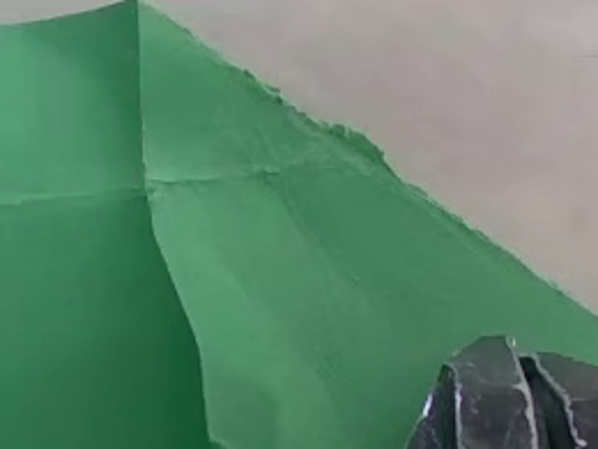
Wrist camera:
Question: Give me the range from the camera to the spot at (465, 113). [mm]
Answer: about 142mm

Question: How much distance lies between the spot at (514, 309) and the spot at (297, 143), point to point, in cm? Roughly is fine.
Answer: about 4cm

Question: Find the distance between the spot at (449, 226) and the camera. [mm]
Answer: about 122mm

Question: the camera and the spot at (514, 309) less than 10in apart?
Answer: yes

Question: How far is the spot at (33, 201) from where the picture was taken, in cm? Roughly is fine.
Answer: about 13cm

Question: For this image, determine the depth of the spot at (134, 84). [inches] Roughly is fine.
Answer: about 6in

